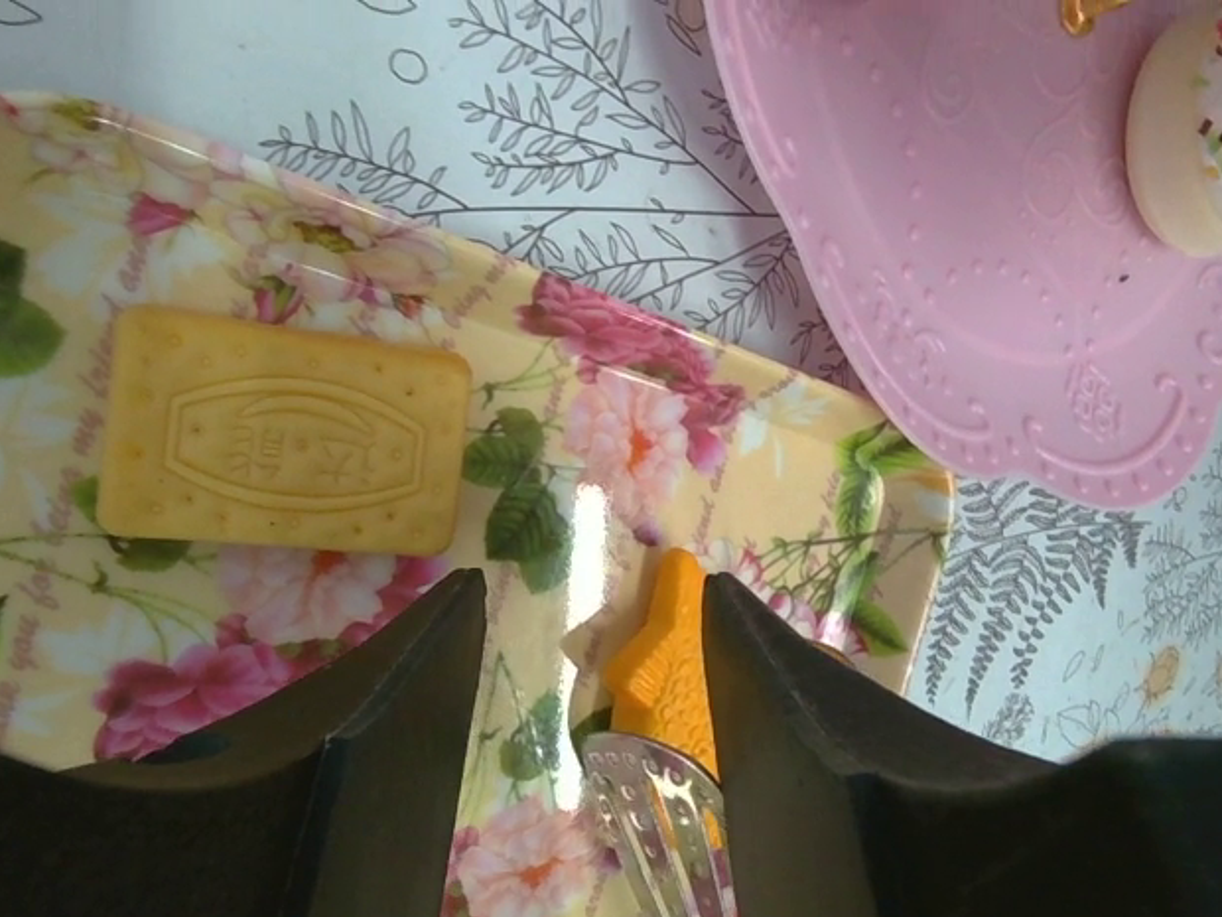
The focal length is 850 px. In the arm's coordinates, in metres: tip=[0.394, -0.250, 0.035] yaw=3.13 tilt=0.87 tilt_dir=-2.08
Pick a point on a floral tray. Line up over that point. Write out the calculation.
Floral tray: pixel (14, 630)
Spot straight below the gripper: (539, 562)
Error right in the picture ≈ -0.087 m
Error up in the picture ≈ -0.001 m
Picture right, in the arm's axes = (cos(yaw), sin(yaw)) = (cos(3.13), sin(3.13)) = (-1.000, 0.012)
Picture up, in the arm's axes = (-sin(yaw), cos(yaw)) = (-0.012, -1.000)
Move = error right × picture right + error up × picture up = -0.087 × (-1.000, 0.012) + (-0.001) × (-0.012, -1.000) = (0.087, 0.000) m
Goal = tip + move = (0.394, -0.250) + (0.087, 0.000) = (0.481, -0.250) m
Distance to move = √(0.087² + 0.000²) = 0.087 m
Lined up before the move (within 0.02 m)? 0.087 ≥ 0.02, so no
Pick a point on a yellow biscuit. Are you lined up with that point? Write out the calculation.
Yellow biscuit: pixel (286, 432)
Spot straight below the gripper: (539, 562)
Error right in the picture ≈ -0.047 m
Error up in the picture ≈ 0.028 m
Picture right, in the arm's axes = (cos(yaw), sin(yaw)) = (cos(3.13), sin(3.13)) = (-1.000, 0.012)
Picture up, in the arm's axes = (-sin(yaw), cos(yaw)) = (-0.012, -1.000)
Move = error right × picture right + error up × picture up = -0.047 × (-1.000, 0.012) + 0.028 × (-0.012, -1.000) = (0.047, -0.029) m
Goal = tip + move = (0.394, -0.250) + (0.047, -0.029) = (0.441, -0.279) m
Distance to move = √(0.047² + (-0.029)²) = 0.055 m
Lined up (within 0.02 m)? 0.055 ≥ 0.02, so no
